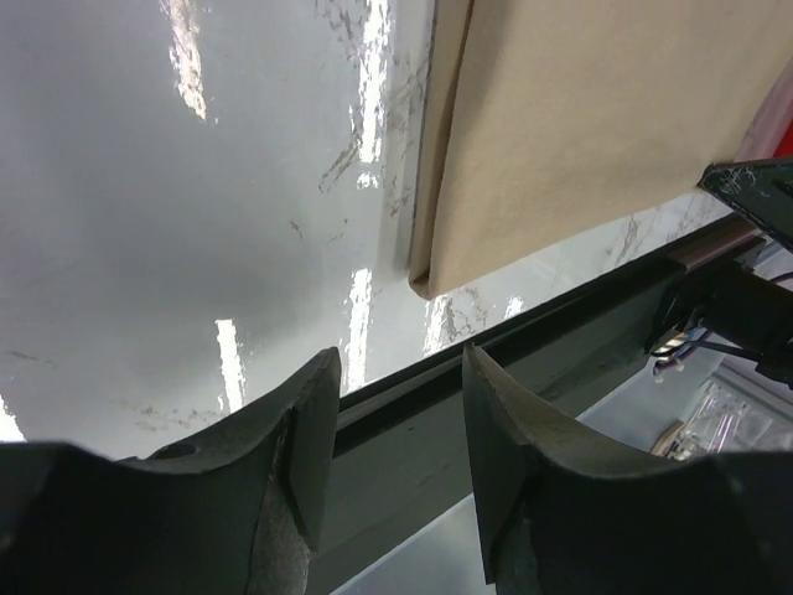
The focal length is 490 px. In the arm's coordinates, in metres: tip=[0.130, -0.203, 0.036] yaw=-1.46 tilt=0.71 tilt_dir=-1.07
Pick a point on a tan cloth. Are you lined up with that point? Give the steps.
Tan cloth: at (596, 108)
Where the gripper would land, going straight down: (343, 312)
Offset right in the picture ≈ 0.111 m
Offset up in the picture ≈ 0.052 m
Picture right, in the arm's axes = (cos(yaw), sin(yaw)) = (cos(-1.46), sin(-1.46)) = (0.111, -0.994)
Picture up, in the arm's axes = (-sin(yaw), cos(yaw)) = (0.994, 0.111)
Move = offset right × picture right + offset up × picture up = 0.111 × (0.111, -0.994) + 0.052 × (0.994, 0.111) = (0.064, -0.105) m
New position = tip + move = (0.130, -0.203) + (0.064, -0.105) = (0.194, -0.308) m
Length of the move = √(0.064² + (-0.105)²) = 0.123 m
Lined up (within 0.02 m)? 0.123 ≥ 0.02, so no
